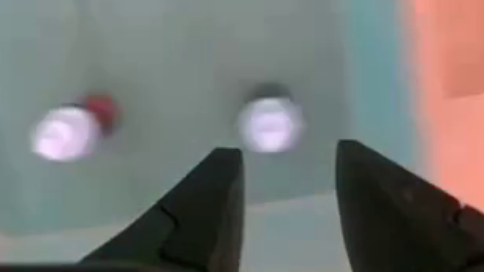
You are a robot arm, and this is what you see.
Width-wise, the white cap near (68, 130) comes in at 0.7 in.
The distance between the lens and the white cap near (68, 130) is 7.1 in.
